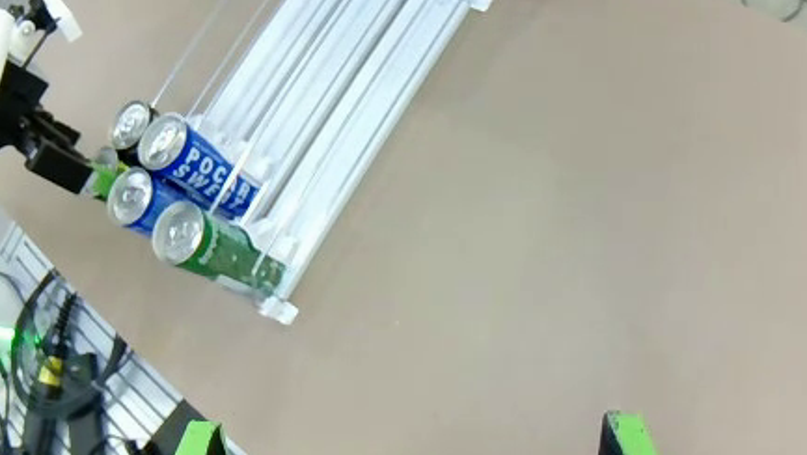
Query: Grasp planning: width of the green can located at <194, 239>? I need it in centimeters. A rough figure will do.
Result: Maybe 5cm.
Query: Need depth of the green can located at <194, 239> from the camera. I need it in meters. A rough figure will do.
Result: The camera is 0.51m from the green can located at <194, 239>.
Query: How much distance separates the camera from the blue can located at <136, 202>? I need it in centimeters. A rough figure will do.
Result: Roughly 54cm.
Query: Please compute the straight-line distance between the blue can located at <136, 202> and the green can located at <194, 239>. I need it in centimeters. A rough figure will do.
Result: Best guess: 8cm.
